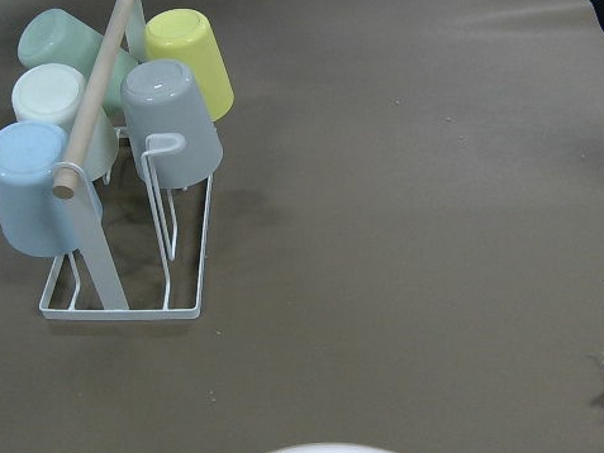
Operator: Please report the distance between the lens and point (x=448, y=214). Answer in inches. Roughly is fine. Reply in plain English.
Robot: 22 inches or so.
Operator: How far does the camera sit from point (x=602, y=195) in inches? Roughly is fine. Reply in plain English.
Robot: The depth is 23 inches.
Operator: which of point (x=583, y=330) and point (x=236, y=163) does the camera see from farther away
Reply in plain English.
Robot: The more distant is point (x=236, y=163).
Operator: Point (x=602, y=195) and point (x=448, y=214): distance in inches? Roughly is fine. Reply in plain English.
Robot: Straight line: 6 inches.
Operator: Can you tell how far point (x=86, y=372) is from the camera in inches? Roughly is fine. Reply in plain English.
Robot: Roughly 18 inches from the viewpoint.
